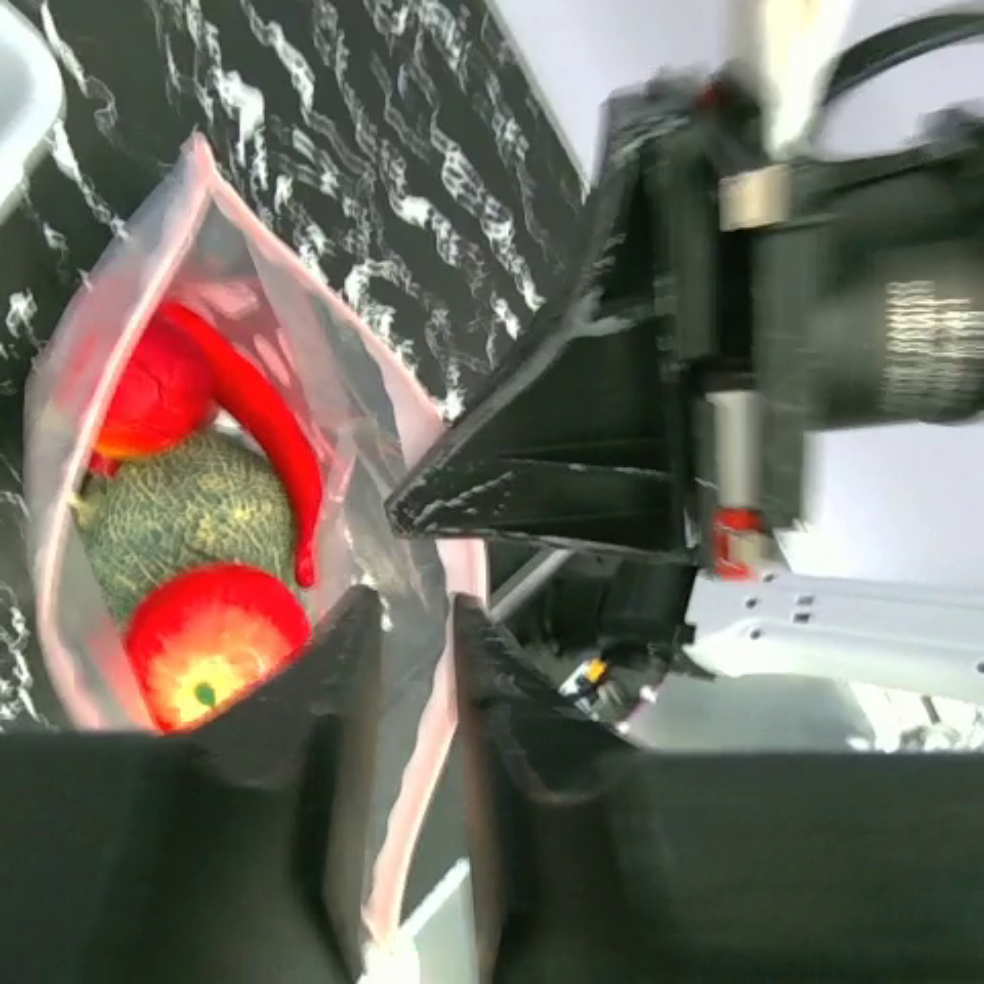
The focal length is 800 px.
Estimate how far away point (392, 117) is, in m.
0.592
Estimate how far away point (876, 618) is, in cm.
41.1
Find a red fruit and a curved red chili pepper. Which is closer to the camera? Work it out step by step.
Red fruit: at (214, 630), depth: about 32.1 cm
Curved red chili pepper: at (247, 394), depth: about 38.9 cm
Comparison: 32.1 < 38.9
Answer: red fruit
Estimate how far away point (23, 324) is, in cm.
44.9
